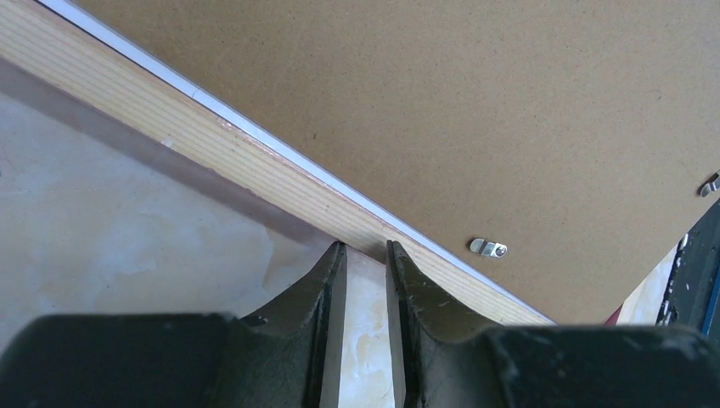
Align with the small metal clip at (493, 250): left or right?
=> right
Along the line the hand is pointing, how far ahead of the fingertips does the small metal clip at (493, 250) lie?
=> 2.1 cm
